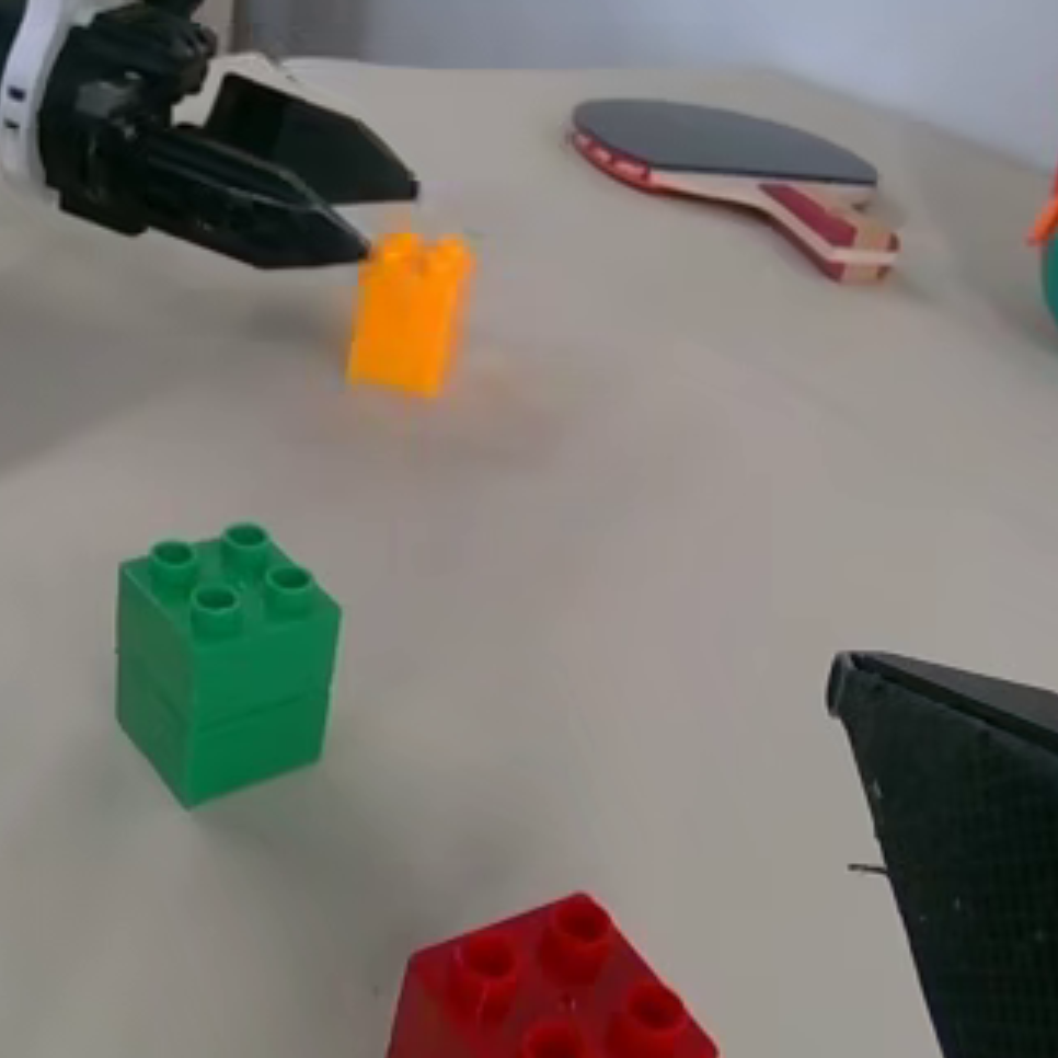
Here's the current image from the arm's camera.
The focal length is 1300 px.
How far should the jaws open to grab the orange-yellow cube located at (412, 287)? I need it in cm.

3.0 cm

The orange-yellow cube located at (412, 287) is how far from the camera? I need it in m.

0.390 m

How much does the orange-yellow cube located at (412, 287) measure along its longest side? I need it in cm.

4.5 cm

